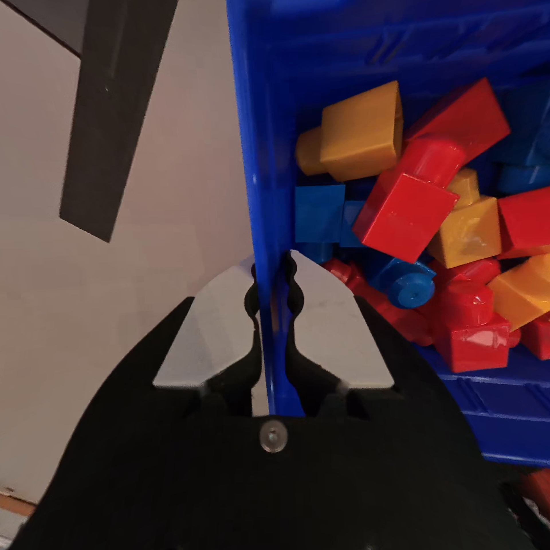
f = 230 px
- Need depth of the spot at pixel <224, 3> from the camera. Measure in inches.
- Close to 5.3 inches.
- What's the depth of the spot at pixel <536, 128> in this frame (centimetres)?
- 12.1 centimetres, roughly.
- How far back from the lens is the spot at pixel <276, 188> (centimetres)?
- It's 11.4 centimetres away.
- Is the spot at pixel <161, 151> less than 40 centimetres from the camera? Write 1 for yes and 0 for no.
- 1
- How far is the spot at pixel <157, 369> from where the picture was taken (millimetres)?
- Approximately 66 millimetres.
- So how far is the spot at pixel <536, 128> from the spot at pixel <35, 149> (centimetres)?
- approx 33.9 centimetres
